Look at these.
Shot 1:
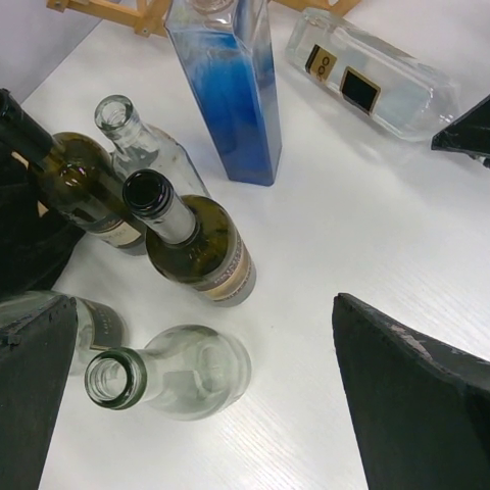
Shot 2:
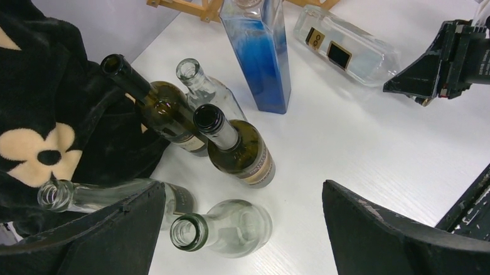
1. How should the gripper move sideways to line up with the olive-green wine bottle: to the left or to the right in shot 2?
left
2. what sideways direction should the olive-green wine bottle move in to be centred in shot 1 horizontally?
right
